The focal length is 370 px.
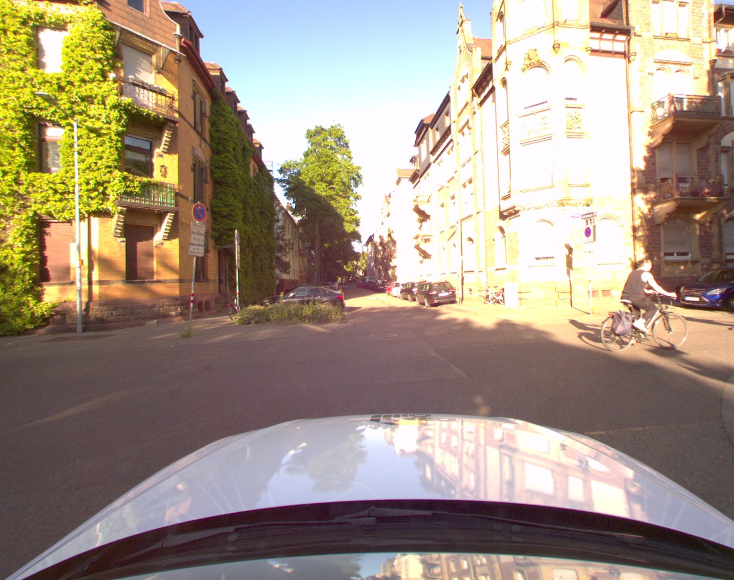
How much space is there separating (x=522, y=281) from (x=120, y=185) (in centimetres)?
1636

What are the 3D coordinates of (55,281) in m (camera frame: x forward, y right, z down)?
(13.75, -10.61, -0.33)

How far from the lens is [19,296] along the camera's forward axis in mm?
13163

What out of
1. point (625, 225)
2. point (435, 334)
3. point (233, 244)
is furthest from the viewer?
point (233, 244)

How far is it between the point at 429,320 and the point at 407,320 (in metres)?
0.90

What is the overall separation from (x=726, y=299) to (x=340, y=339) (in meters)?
13.9

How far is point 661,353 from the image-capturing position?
6.30m

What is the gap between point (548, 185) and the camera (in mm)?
15620

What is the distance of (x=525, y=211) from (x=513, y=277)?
3.23m

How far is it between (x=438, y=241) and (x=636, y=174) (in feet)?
55.2

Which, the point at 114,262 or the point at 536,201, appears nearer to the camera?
the point at 114,262

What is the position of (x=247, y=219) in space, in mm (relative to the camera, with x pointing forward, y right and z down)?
(25732, -7936, -4707)

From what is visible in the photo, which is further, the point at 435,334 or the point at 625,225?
the point at 625,225

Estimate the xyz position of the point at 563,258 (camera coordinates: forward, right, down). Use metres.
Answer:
(15.73, 8.70, -1.35)

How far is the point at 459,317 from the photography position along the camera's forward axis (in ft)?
47.0

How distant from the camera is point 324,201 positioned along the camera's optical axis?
114ft

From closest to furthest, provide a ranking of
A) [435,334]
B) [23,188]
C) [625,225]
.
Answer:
1. [435,334]
2. [23,188]
3. [625,225]

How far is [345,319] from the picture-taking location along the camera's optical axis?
603 inches

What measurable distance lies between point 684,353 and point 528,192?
1163cm

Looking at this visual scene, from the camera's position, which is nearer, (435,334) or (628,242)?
(435,334)

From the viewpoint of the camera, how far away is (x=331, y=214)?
3525 cm

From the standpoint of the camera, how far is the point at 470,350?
7237 mm

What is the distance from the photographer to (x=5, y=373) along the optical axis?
754 centimetres
